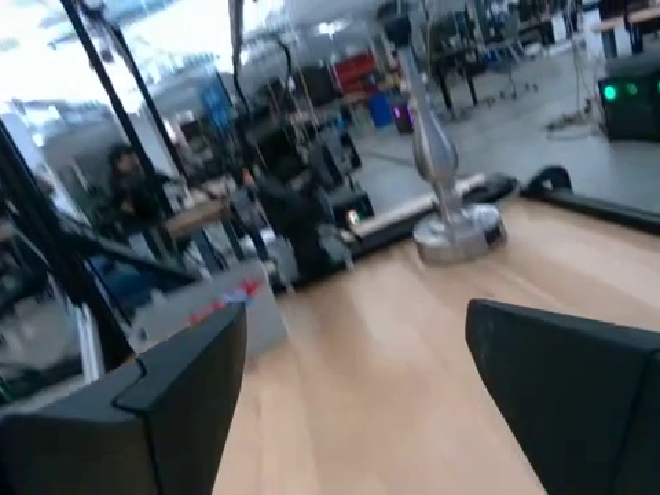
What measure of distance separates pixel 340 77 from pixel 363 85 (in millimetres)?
343

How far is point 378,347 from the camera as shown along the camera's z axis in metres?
0.502

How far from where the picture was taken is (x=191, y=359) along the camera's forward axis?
0.239 ft

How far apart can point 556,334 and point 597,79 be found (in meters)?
3.964

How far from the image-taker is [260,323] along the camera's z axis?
58.3cm

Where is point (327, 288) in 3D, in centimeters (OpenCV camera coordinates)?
(-0.4, 6.3, 70.0)

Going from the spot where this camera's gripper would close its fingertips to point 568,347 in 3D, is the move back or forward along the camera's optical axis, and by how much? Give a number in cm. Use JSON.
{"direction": "back", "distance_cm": 3.5}

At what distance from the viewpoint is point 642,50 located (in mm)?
3394

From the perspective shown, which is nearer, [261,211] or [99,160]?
[261,211]

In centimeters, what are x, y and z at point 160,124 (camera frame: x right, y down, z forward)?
(-101.0, -73.2, 262.7)

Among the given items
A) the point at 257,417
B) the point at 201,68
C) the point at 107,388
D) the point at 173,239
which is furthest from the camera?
the point at 201,68

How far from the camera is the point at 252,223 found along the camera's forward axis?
582 millimetres

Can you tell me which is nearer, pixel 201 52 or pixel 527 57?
pixel 201 52

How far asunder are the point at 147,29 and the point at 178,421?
3.899 meters

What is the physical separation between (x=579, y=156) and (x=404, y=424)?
365.6 centimetres

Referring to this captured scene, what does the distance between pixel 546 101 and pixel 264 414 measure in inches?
210.17

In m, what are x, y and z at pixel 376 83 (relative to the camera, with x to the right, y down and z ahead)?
(0.524, -1.878, 5.112)

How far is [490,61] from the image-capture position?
5387 millimetres

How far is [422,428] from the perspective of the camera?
37.2 cm

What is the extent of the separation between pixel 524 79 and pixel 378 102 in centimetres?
174.9

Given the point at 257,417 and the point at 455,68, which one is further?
the point at 455,68

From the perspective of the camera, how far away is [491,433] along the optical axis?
34.2 centimetres

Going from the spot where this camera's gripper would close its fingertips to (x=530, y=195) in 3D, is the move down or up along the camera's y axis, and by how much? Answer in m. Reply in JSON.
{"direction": "up", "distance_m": 0.103}

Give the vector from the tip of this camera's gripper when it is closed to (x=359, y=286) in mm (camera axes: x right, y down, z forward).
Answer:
(35, 40, 557)

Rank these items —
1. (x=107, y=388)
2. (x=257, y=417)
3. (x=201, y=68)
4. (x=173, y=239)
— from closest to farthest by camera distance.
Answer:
1. (x=107, y=388)
2. (x=257, y=417)
3. (x=173, y=239)
4. (x=201, y=68)

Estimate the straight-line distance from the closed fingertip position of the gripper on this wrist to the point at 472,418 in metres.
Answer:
0.299

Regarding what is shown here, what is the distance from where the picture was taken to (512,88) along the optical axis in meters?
5.463
